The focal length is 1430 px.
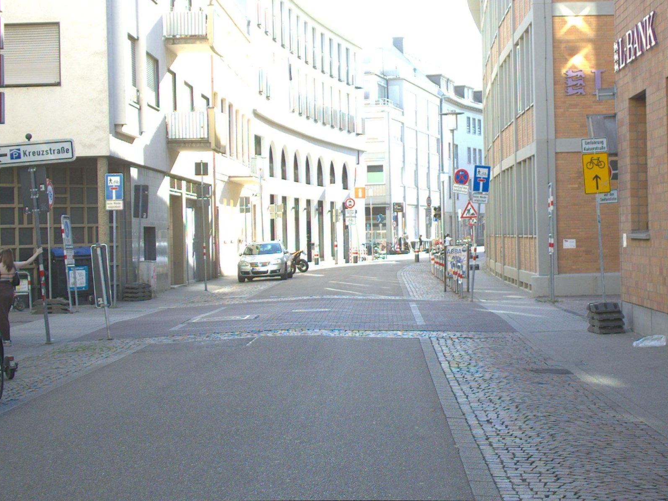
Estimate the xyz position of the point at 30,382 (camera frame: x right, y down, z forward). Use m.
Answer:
(-3.50, 1.51, 16.55)

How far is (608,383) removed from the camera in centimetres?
1538

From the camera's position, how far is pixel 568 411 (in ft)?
41.8

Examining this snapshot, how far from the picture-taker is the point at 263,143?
230 feet

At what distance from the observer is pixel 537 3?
3652 cm

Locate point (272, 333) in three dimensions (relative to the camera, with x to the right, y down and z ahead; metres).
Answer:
(-0.96, 1.30, 22.54)

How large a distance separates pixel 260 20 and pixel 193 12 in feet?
91.0

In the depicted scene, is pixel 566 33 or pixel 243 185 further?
pixel 243 185

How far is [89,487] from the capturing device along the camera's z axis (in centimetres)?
890

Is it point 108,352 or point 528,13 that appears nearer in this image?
point 108,352

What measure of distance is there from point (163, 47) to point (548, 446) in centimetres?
3179

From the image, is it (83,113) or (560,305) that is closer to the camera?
(560,305)

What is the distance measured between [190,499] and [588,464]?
2900mm

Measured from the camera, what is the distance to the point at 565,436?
11.1m

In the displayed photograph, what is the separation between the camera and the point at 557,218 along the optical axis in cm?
3403

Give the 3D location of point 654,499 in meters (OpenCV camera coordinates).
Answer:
(1.90, 1.46, 8.44)

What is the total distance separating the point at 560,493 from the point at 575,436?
2479 mm

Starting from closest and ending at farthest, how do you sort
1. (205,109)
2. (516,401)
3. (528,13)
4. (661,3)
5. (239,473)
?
1. (239,473)
2. (516,401)
3. (661,3)
4. (528,13)
5. (205,109)

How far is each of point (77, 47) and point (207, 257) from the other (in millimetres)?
18633

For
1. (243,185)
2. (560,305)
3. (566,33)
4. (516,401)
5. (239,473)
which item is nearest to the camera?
(239,473)

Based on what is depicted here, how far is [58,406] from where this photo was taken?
1358 cm

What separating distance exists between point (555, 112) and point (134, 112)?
33.5 ft

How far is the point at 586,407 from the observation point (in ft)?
43.2
